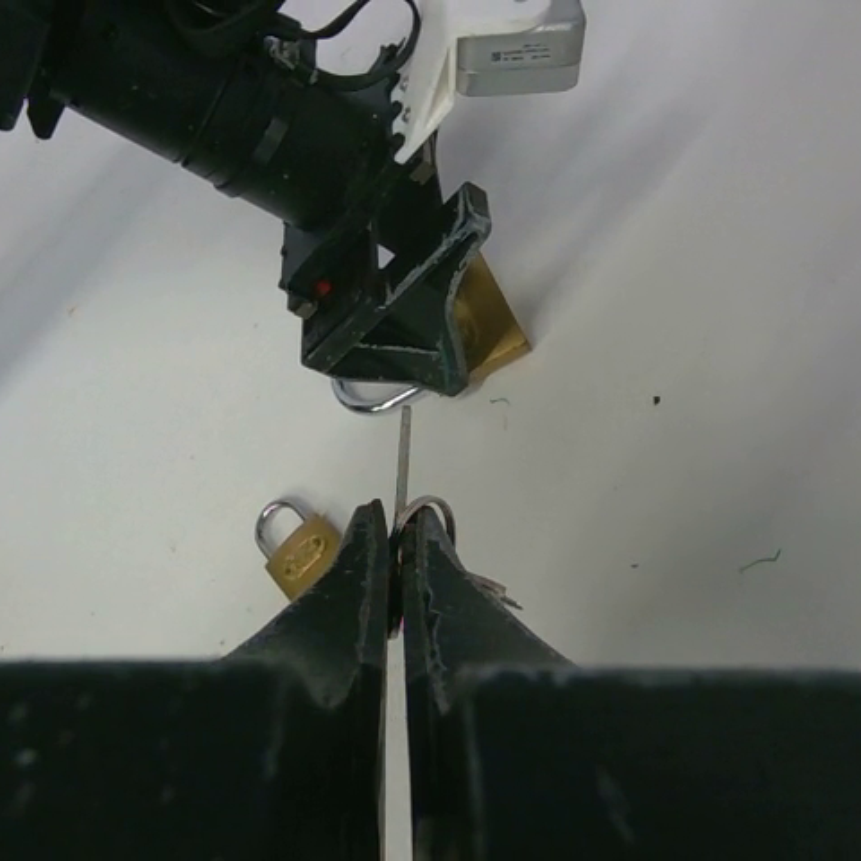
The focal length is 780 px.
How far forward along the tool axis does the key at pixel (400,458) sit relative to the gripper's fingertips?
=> 15 centimeters more.
